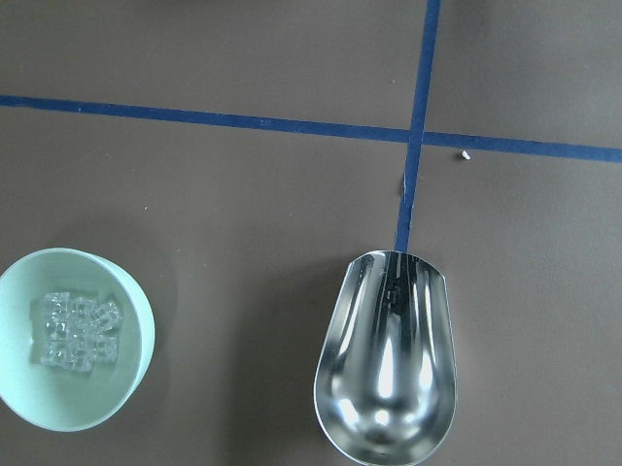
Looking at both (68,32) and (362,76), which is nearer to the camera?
(362,76)

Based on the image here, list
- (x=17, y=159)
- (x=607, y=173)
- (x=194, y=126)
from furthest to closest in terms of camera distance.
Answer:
(x=17, y=159) > (x=194, y=126) > (x=607, y=173)

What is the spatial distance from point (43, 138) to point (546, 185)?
419mm

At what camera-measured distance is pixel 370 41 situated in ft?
1.15

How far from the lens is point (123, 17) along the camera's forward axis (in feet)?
1.26

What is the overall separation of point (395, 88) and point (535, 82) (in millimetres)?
103

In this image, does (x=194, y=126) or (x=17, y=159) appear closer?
(x=194, y=126)

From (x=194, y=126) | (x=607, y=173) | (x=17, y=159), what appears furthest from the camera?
(x=17, y=159)

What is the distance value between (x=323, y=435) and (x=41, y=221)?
0.30 m

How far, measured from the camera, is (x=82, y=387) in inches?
14.80

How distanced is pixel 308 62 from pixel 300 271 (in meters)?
0.17

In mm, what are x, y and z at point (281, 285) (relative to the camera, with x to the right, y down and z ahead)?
(-25, 44, 363)

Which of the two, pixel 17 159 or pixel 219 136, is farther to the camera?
pixel 17 159

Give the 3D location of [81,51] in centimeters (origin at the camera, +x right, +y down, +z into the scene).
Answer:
(-20.1, -15.7, 39.1)

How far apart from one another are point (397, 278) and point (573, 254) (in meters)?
0.13

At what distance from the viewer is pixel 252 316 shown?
367mm

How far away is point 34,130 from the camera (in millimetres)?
398

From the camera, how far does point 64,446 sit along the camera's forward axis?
39.3cm

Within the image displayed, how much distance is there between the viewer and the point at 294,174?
0.36 metres

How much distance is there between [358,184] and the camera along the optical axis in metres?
0.35

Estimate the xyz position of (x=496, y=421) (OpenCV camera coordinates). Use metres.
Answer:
(0.138, 0.143, 0.337)

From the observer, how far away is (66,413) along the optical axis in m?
0.35

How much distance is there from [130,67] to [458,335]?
34.7cm
